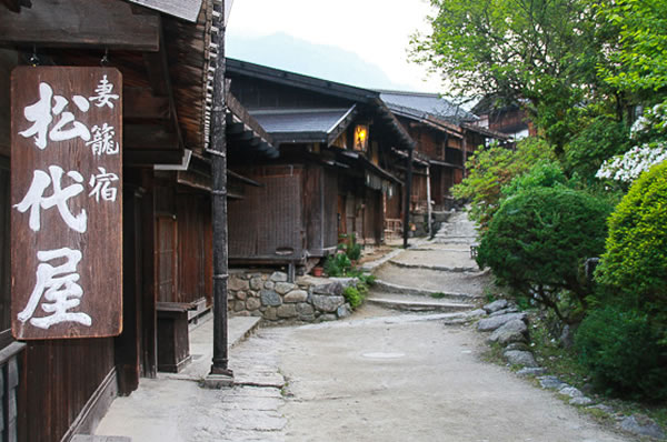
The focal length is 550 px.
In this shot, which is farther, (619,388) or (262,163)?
(262,163)

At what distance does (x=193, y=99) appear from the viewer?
13.6ft

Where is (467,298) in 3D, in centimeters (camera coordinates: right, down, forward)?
(357, 206, 1463)

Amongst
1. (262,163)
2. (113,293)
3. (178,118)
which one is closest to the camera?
(113,293)

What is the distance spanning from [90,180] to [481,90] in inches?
629

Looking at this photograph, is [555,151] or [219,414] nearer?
[219,414]

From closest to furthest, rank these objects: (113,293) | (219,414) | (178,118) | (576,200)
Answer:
(113,293) → (178,118) → (219,414) → (576,200)

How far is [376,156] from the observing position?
2105 centimetres

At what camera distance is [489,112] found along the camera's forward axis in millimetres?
19984

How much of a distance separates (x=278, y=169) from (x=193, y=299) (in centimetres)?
415

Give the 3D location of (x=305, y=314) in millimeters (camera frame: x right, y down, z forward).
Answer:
(-702, 2326, 13578)

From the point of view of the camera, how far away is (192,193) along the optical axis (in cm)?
1085

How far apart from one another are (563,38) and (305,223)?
29.4 feet

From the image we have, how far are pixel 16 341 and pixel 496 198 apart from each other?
13823mm

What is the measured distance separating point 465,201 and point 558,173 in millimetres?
21758

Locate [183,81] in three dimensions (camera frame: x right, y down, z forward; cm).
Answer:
(-102, -95, 374)

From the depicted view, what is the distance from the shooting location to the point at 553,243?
7805 mm

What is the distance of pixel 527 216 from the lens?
8172 millimetres

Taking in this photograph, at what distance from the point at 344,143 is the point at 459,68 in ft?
14.4

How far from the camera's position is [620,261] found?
5.37 metres

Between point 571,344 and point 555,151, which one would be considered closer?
point 571,344

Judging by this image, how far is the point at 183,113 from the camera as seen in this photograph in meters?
4.68

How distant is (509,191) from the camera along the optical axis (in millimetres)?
13023
